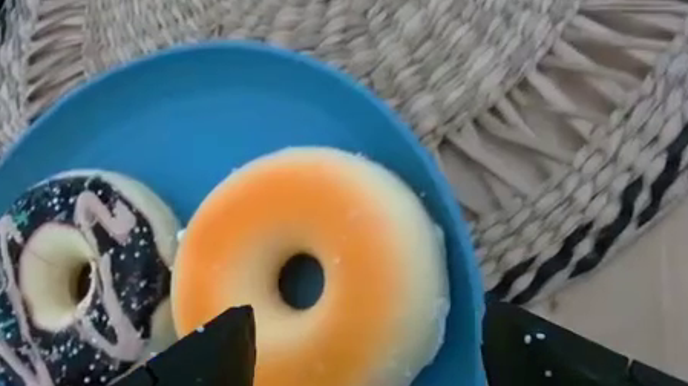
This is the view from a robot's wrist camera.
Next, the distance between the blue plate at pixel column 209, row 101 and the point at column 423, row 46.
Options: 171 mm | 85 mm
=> 85 mm
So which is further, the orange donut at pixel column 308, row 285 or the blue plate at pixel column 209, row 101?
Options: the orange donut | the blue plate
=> the blue plate
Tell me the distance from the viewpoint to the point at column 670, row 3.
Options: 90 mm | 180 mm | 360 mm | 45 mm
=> 180 mm
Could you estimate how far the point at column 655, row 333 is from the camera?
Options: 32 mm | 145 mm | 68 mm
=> 145 mm
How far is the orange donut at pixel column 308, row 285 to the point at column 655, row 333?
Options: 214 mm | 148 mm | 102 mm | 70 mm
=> 102 mm
